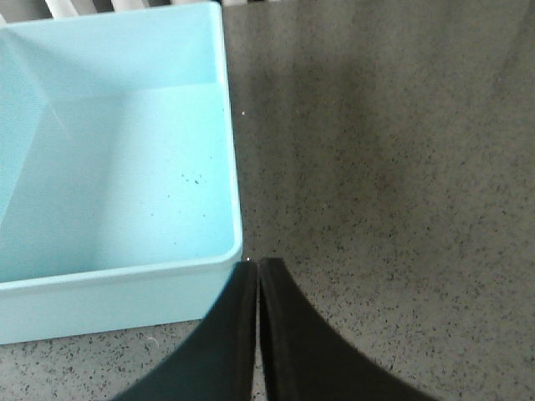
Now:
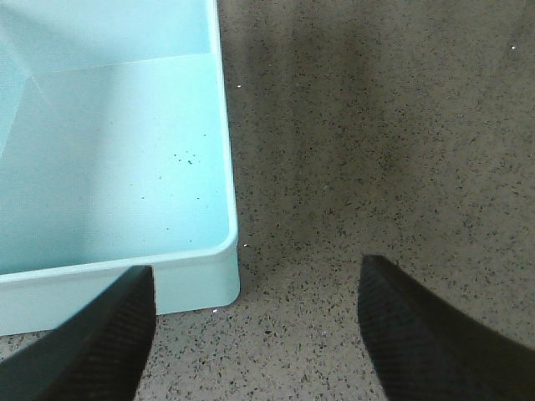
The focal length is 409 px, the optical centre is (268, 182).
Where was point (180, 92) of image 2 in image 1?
[188, 118]
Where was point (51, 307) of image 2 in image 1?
[66, 310]
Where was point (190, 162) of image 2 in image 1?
[196, 182]
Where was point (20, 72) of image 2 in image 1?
[38, 99]
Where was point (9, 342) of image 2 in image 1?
[23, 348]
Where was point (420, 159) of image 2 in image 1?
[413, 180]
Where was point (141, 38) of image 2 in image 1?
[153, 69]
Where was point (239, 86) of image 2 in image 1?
[243, 113]
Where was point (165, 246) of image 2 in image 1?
[172, 260]
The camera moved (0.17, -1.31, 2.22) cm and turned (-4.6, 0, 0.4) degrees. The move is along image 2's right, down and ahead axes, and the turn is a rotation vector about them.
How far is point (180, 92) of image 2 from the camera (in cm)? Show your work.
Match in image 1: (188, 118)
Lens distortion: small
With the camera's turn undone = (188, 118) rotated by (4.6, 0, -0.4) degrees = (186, 84)
Disparity in y = 84 - 92 = -8 px, too small to triangulate
Estimated depth: about 43.4 cm
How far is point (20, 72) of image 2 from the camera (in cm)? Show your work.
Match in image 1: (38, 99)
Lens distortion: small
With the camera's turn undone = (38, 99) rotated by (4.6, 0, -0.4) degrees = (33, 66)
Disparity in x = 33 - 20 = 13 px
Pixels from centre = 33 - 268 = -235 px
Depth = (focal length * move right - pixels from centre * move ahead) / disparity = (409 * 0.17 - (-235) * 2.22) / 13 = (69.53 - (-521.7)) / 13 = 591.23 / 13 = 45.5 cm
